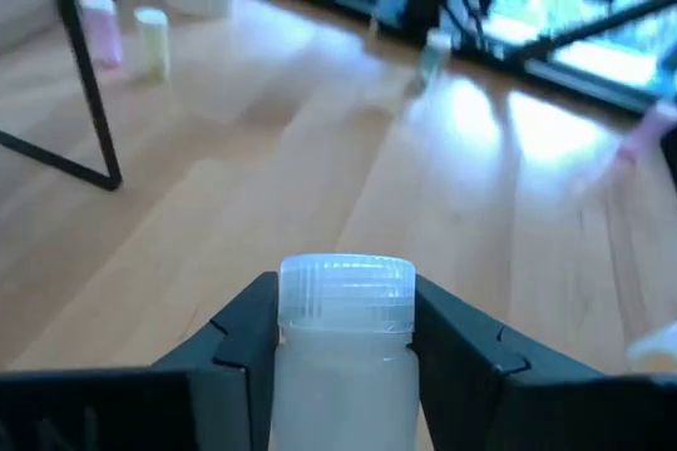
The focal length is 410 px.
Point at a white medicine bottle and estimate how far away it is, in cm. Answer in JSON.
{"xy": [346, 362], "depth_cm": 8.3}
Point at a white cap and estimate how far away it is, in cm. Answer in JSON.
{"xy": [346, 293], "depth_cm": 8.5}
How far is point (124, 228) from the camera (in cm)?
29.9
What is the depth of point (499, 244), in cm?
35.6
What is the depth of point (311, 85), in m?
0.457
